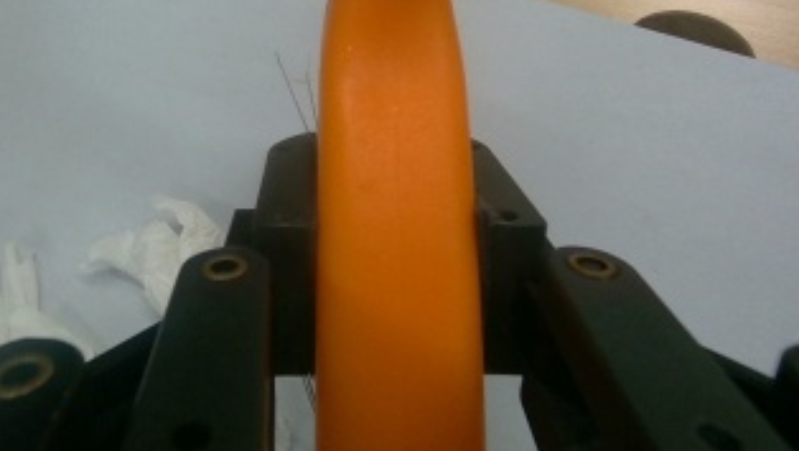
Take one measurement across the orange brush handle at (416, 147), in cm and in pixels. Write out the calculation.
Real size ≈ 2.2 cm
Endpoints: (319, 147), (469, 147)
Size in pixels = 469 - 319 = 150 px
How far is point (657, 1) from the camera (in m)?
0.248
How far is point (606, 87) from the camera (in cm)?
20.3
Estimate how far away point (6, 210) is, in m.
0.203
